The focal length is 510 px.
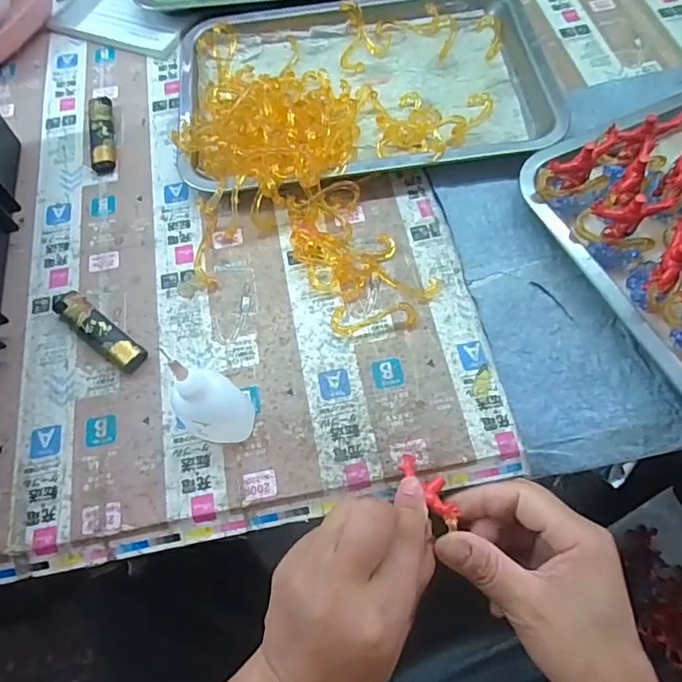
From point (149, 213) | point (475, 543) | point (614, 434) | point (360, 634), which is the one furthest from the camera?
point (149, 213)

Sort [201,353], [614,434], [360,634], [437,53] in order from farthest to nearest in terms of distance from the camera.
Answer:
[437,53] > [201,353] > [614,434] > [360,634]

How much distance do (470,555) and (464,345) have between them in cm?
13.9

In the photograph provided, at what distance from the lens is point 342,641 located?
0.22 meters

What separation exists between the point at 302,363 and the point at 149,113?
0.925 feet

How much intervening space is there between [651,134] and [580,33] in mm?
179

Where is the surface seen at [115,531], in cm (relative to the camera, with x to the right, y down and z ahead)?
(-13.5, 11.4, 30.7)

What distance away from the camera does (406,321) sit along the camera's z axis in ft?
1.16

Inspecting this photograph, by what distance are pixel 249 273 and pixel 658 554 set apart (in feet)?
2.91

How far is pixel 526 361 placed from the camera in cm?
33.5

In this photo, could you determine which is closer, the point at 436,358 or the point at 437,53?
the point at 436,358

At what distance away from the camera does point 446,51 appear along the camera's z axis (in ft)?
1.50

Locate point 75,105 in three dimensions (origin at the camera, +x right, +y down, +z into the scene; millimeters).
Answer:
(-239, -213, 462)

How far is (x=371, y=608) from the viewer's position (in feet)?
0.74

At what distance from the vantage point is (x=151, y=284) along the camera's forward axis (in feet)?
1.24

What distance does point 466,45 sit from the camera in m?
0.47

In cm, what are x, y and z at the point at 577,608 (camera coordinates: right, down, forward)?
(11.3, 12.7, 24.4)

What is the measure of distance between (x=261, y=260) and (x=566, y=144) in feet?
0.81

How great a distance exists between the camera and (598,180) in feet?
1.22

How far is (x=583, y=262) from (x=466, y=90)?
0.653ft

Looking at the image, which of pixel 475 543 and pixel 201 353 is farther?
pixel 201 353

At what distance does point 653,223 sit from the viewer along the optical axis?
0.37m
